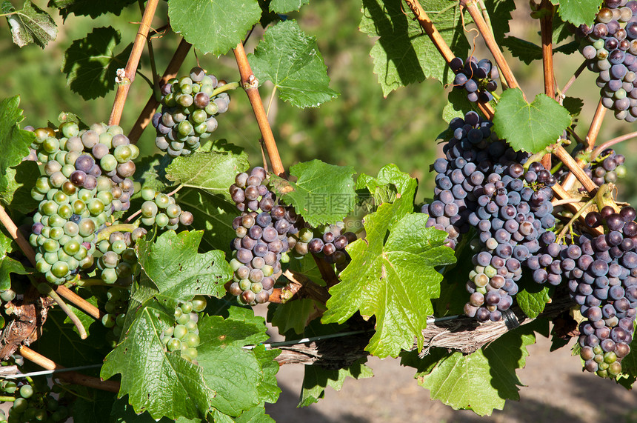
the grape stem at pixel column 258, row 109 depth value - 0.739 m
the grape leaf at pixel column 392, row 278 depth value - 0.729 m
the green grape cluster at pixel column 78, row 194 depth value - 0.689 m
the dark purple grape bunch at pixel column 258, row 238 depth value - 0.714 m
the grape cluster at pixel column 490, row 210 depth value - 0.718 m
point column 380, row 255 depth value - 0.732 m
